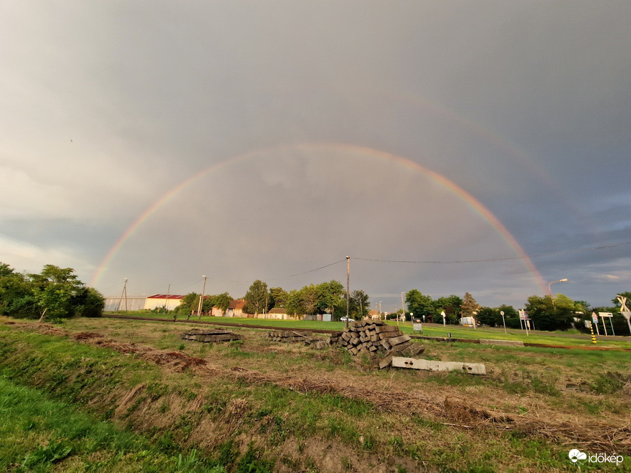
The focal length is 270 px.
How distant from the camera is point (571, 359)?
17.2 m

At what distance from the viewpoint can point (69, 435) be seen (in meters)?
5.95

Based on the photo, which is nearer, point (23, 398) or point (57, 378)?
point (23, 398)

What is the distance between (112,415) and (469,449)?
9.45 metres

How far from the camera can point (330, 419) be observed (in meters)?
6.89

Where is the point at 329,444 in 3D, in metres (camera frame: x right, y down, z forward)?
(0.32, 4.69, 5.99)

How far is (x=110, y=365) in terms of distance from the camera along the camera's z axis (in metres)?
11.2

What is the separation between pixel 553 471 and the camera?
4.86 metres

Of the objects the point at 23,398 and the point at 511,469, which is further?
the point at 23,398

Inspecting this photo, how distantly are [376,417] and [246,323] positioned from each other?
47103mm

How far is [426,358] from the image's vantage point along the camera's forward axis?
15.6 metres

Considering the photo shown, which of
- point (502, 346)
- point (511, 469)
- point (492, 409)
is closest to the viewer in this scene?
point (511, 469)

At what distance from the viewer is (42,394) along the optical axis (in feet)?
29.7

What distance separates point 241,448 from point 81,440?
3464 mm

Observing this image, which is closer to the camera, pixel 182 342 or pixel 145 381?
pixel 145 381

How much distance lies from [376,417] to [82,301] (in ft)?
203

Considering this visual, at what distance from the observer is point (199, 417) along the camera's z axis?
7234mm

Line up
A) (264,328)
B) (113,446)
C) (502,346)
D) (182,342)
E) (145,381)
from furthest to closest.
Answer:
(264,328) > (502,346) > (182,342) > (145,381) > (113,446)

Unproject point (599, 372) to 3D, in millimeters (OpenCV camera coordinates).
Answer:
(13934, 6698, 13055)

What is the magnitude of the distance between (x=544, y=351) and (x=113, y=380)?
1086 inches

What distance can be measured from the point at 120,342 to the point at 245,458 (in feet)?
54.5

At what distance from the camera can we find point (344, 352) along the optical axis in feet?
57.5

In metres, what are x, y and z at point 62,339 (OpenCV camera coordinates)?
(-16.50, 6.71, 17.34)
